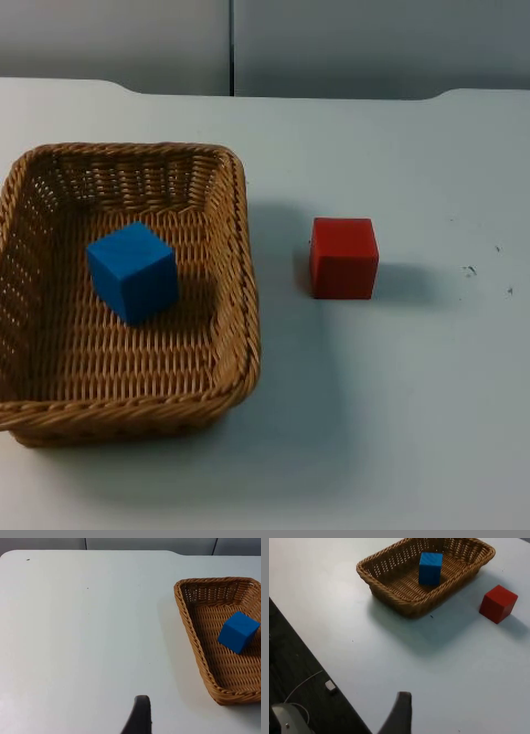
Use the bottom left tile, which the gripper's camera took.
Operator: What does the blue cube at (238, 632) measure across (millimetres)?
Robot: 62 mm.
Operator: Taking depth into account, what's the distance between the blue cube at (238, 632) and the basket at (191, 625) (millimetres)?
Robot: 85 mm.
